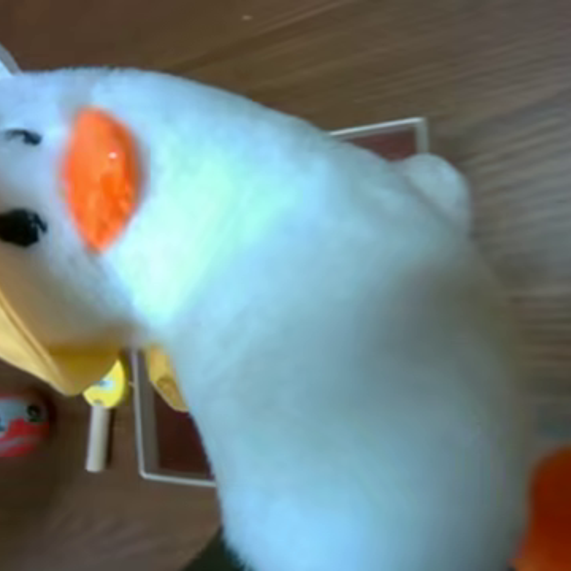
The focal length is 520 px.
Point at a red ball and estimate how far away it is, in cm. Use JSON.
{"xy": [10, 419], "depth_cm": 43.0}
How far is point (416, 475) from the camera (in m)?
0.07
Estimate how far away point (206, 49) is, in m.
0.41
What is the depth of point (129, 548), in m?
0.44
